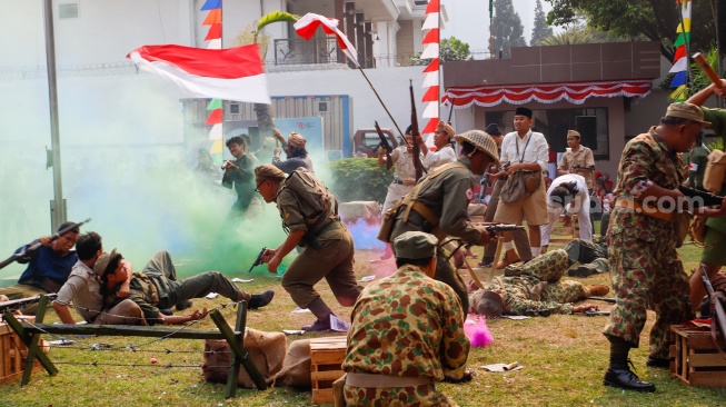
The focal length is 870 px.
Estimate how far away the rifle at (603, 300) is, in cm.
863.3
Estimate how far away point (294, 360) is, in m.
5.746
